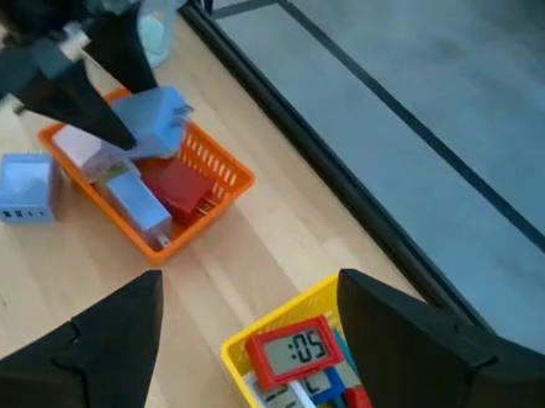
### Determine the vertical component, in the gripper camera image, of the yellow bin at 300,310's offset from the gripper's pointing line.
Down by 11.4 centimeters.

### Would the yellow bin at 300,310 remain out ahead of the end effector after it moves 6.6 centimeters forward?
Yes.

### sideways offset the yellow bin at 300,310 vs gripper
Right by 5.1 centimeters.

